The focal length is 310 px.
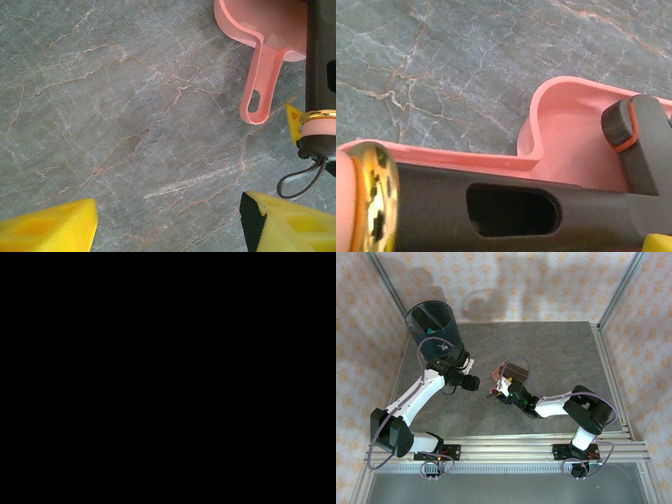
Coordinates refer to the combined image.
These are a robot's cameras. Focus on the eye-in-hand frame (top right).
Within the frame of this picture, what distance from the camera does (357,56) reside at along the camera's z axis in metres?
0.183

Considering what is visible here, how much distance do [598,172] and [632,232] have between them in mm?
92

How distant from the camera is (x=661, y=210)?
11.1 centimetres

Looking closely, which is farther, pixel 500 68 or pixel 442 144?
pixel 500 68

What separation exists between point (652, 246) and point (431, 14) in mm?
194

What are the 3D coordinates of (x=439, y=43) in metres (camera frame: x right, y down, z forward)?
(-0.041, -0.053, 0.205)

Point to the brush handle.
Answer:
[510,218]

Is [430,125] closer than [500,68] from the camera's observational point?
Yes

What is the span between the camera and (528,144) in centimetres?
15.2

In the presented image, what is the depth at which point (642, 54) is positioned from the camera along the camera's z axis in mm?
260

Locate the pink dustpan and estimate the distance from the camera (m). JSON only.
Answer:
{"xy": [566, 122], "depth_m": 0.194}

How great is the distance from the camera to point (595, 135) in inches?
7.71

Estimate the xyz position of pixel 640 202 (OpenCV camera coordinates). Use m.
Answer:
(0.048, 0.027, 0.105)

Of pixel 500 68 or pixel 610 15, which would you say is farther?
pixel 610 15

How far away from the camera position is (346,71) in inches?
6.92

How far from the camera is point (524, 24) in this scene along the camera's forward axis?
0.779ft

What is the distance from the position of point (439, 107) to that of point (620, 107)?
0.322 ft

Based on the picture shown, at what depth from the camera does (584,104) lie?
0.193 meters

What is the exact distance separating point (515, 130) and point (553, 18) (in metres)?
0.116
